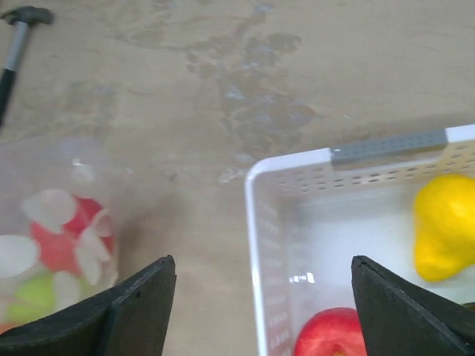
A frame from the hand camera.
Input: Right or left: which direction should I push the yellow pear to close its gap with the photo's centre line?
Output: left
Input: If I flick the yellow pear sideways toward whichever left-or-right border of the image is closest, does it go left or right?
Output: right
